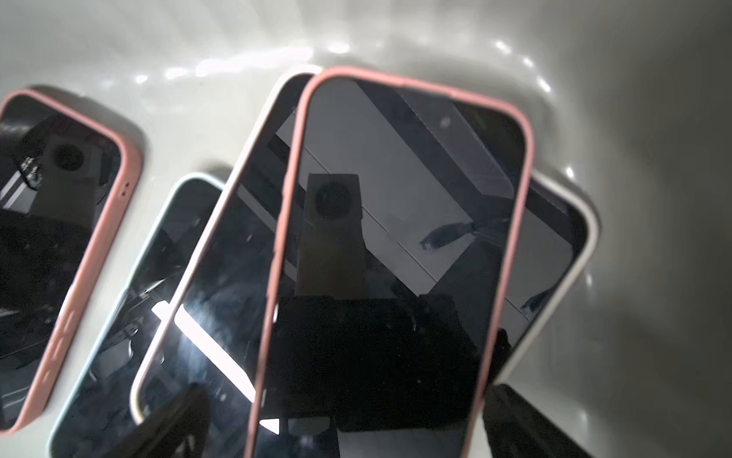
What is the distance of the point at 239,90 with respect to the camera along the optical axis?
0.132m

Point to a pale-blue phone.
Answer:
[126,315]

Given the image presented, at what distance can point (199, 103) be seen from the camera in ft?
0.439

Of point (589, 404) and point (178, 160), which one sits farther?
point (178, 160)

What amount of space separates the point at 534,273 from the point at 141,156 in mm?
182

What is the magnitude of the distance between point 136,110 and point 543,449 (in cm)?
20.0

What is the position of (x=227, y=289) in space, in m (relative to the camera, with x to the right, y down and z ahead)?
(-0.056, 0.022, 0.114)

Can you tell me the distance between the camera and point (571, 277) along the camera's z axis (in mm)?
114

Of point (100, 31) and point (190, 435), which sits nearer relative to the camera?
point (190, 435)

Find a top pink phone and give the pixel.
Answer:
[396, 247]

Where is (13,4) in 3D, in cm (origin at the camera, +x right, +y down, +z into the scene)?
(-13.3, -7.9, 10.4)

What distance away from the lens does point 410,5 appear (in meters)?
0.118

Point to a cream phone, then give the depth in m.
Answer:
(216, 293), 0.114 m

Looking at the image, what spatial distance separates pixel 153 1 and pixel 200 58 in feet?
0.082

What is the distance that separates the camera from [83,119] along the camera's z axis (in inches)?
5.25

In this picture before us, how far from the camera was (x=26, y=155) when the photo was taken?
133 mm

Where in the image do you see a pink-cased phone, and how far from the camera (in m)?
[27,247], 0.131 m

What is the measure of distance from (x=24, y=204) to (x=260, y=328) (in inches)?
5.20

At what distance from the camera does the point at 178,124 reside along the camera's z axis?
0.444 feet

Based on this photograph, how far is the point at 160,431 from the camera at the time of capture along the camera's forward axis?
0.219 ft
